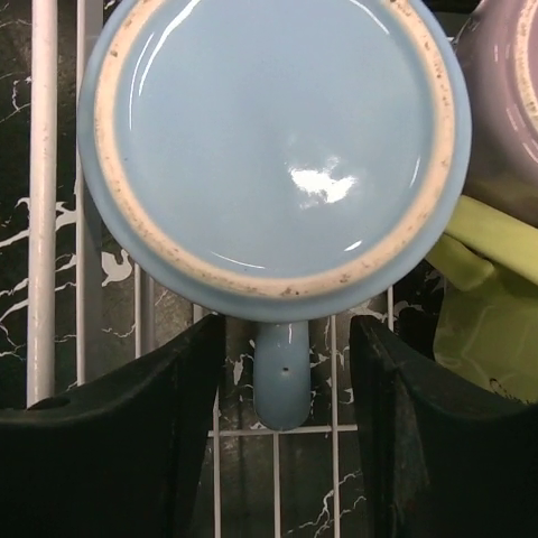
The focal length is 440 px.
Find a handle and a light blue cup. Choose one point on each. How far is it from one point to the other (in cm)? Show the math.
Handle: pixel (283, 383), depth ≈ 12.5 cm
Light blue cup: pixel (276, 145), depth ≈ 10.9 cm
Difference in the image plane ≈ 6.3 cm
Depth difference = 12.5 - 10.9 = 1.6 cm
Total distance = √(difference in the image plane² + depth difference²) = √(6.3² + 1.6²) = 6.5 cm
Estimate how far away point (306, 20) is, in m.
0.111
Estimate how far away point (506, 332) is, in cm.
14.1
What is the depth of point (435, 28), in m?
0.113
